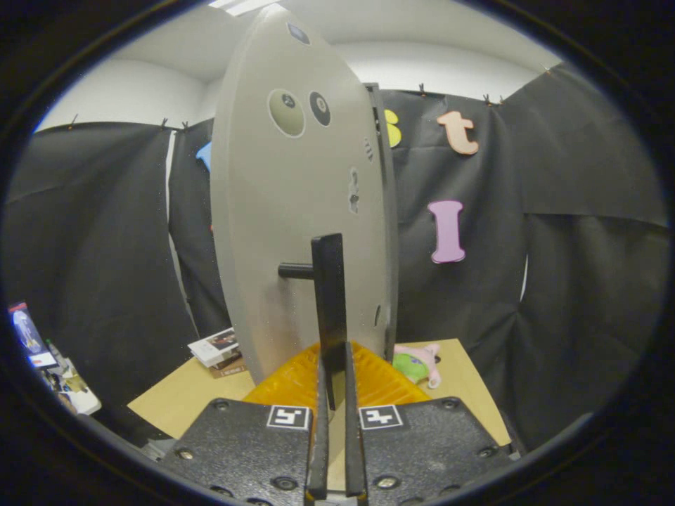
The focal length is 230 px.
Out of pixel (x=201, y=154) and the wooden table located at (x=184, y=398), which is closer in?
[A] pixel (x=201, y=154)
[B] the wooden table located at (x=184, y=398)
[B]

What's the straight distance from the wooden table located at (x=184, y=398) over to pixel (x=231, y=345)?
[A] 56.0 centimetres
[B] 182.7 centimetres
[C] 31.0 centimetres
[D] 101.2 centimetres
[C]

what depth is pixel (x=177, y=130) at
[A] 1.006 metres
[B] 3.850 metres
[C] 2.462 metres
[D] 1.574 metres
[A]

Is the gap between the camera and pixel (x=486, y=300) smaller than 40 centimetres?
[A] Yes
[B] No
[B]

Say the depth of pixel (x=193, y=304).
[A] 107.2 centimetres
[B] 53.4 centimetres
[A]

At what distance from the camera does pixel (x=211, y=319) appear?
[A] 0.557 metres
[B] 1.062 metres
[B]

